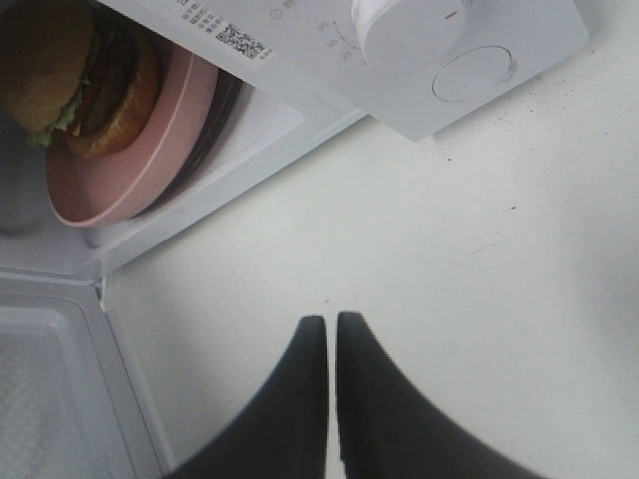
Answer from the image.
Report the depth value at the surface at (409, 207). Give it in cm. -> about 28.1 centimeters
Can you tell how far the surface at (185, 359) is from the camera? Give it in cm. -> about 35.5 centimeters
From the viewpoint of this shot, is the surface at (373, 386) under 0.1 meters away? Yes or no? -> yes
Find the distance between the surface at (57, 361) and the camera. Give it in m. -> about 0.363 meters
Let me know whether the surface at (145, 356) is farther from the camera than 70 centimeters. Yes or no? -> no
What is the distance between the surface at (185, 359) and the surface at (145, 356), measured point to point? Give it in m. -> about 0.046 meters
